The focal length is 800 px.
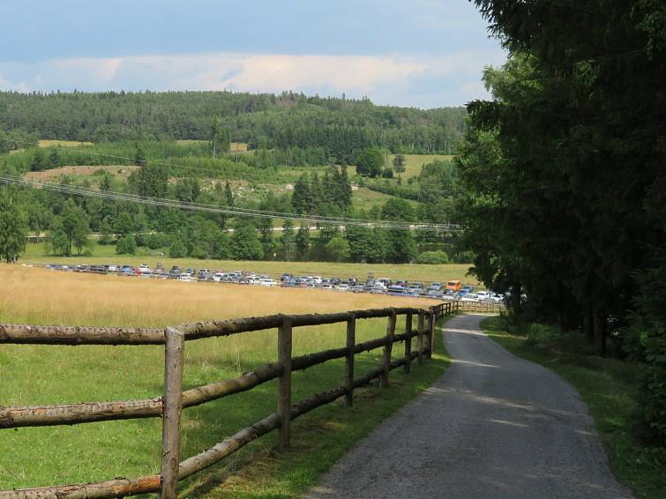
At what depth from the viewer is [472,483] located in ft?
23.8

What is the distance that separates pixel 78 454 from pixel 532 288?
80.9 ft

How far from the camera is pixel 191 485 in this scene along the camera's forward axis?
254 inches

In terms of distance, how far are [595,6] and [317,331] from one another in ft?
44.0

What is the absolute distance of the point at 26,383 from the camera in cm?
1114

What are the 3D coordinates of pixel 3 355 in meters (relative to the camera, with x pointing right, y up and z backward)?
(-5.45, -1.76, -13.31)

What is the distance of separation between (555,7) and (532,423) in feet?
20.7

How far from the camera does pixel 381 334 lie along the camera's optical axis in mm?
25394

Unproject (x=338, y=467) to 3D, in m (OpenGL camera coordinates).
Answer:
(0.05, -2.06, -7.54)

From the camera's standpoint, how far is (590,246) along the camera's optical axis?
18.8m

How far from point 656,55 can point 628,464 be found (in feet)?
19.0

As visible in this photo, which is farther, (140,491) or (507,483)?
(507,483)

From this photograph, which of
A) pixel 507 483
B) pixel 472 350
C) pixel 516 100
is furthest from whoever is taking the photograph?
pixel 472 350

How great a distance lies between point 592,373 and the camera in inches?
822

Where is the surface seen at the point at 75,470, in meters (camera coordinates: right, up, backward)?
(-2.16, -1.86, -6.74)

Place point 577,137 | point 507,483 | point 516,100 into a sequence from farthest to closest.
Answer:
point 516,100 → point 577,137 → point 507,483

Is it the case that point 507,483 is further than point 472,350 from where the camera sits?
No

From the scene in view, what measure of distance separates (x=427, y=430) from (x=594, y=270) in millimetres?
11211

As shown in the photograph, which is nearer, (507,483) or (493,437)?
(507,483)

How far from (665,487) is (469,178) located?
26153 mm

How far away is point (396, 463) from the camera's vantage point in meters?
7.83

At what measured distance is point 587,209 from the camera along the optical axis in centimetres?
1689

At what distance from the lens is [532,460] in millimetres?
8459
